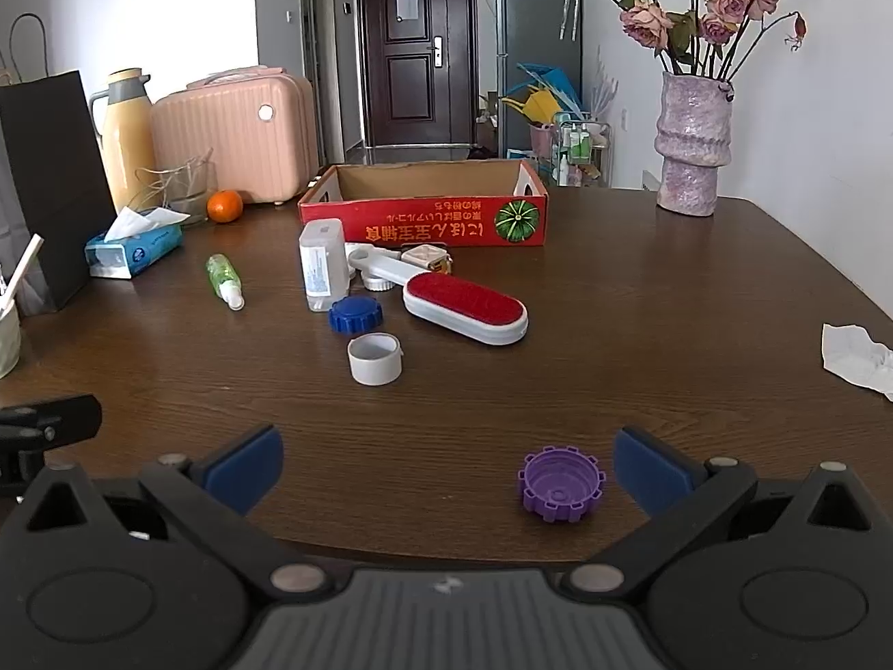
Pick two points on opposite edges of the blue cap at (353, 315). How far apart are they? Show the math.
True size ≈ 5.5 cm
Edge pixels: (329, 322), (382, 308)
Size in pixels = √((382 − 329)² + (322 − 308)²) = 55 px
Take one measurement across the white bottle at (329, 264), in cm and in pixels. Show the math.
True size ≈ 5.0 cm
Edge pixels: (301, 268), (348, 262)
Size in pixels = √((348 − 301)² + (268 − 262)²) = 47 px
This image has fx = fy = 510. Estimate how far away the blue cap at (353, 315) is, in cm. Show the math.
Depth = focal length × true size / size in pixels = 510 × 5.5 / 55 = 51.0 cm
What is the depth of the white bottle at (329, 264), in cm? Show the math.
Depth = focal length × true size / size in pixels = 510 × 5.0 / 47 = 54.3 cm
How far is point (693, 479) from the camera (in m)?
0.088
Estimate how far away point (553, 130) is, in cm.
242.9
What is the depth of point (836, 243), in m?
0.627
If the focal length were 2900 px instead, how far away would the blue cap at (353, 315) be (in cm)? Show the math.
Depth = focal length × true size / size in pixels = 2900 × 5.5 / 55 = 290.0 cm
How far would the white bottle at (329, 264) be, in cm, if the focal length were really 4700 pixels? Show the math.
Depth = focal length × true size / size in pixels = 4700 × 5.0 / 47 = 500.0 cm
